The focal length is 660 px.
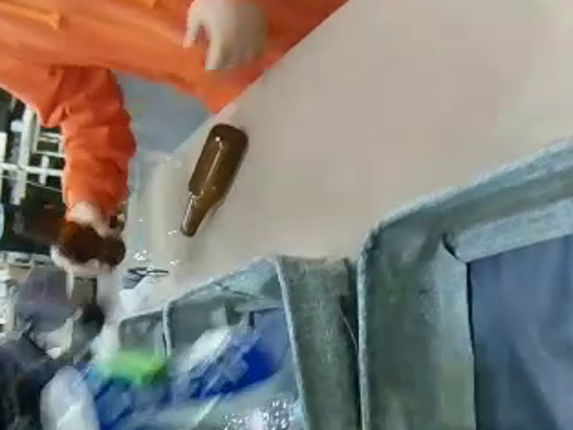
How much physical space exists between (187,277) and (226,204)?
0.552 ft

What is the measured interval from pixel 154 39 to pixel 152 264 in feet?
1.547

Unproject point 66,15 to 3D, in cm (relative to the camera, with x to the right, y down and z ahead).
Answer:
(-31.4, -29.3, 89.0)

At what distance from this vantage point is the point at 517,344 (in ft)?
1.525

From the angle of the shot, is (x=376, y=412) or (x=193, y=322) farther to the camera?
(x=193, y=322)

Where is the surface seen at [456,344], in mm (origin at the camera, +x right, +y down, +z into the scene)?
(139, 104, 516)

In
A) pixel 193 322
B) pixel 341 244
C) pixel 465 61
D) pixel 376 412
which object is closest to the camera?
pixel 376 412

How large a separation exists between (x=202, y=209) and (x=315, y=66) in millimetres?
319

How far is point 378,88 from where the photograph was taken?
678mm

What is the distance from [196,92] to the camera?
106.1 cm

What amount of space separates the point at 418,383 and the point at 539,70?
27.2 cm

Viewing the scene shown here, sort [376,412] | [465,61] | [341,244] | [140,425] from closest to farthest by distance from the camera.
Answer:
[140,425] < [376,412] < [465,61] < [341,244]

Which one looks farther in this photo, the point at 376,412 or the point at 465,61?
the point at 465,61

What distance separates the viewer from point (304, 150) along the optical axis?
794 millimetres

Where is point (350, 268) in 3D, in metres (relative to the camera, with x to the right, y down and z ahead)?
(0.064, 0.052, 0.654)

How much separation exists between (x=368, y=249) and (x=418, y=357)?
101mm

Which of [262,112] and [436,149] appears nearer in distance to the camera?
[436,149]

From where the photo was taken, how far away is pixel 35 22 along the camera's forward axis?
0.898 m

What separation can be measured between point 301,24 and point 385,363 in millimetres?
585

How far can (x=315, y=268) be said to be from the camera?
608mm

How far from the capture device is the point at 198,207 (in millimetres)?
1002

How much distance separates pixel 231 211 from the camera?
0.965 metres

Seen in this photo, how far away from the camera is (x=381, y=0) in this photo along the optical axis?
69.2cm
